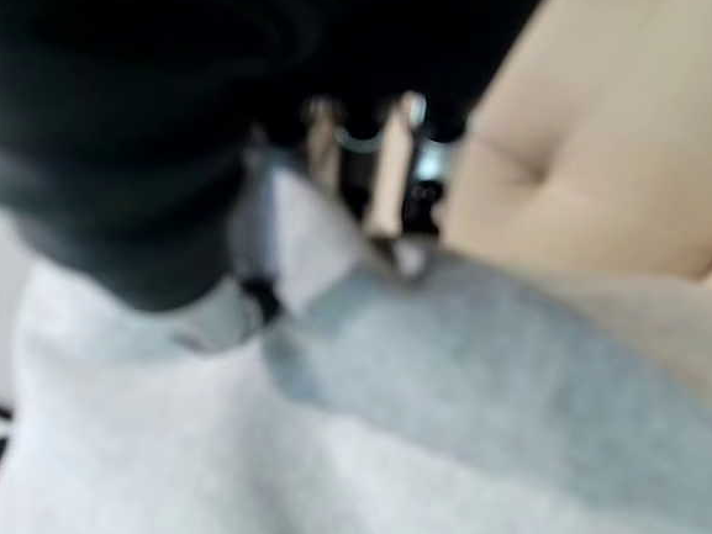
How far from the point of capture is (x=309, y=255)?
10.7cm

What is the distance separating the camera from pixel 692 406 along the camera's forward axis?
110mm

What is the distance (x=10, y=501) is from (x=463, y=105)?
168 mm

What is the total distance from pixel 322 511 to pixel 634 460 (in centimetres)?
8.4

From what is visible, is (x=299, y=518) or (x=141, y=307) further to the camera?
(x=299, y=518)

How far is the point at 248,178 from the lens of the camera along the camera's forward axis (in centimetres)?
7.9

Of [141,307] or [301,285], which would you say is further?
[301,285]

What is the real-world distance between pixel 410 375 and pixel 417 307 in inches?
0.71

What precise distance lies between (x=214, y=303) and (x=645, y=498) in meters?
0.121

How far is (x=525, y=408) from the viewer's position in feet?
0.338

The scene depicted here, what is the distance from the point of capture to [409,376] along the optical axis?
0.331 feet

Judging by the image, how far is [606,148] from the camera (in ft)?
1.144

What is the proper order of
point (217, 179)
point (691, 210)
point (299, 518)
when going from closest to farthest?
1. point (217, 179)
2. point (299, 518)
3. point (691, 210)

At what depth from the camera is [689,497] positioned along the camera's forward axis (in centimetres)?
10.2

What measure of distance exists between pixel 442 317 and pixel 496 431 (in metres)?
0.032

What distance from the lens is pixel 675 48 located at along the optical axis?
1.101 feet

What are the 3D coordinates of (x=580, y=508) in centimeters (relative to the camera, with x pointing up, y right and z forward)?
(-6.2, 5.8, 10.0)

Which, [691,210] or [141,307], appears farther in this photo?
[691,210]

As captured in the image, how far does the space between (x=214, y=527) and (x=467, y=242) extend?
338mm

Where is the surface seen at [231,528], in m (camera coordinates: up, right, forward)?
(-0.069, -0.033, 0.098)

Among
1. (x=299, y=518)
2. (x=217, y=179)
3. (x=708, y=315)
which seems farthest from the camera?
(x=708, y=315)

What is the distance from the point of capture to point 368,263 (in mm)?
107

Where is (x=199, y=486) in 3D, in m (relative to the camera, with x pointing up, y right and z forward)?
(-0.061, -0.043, 0.103)
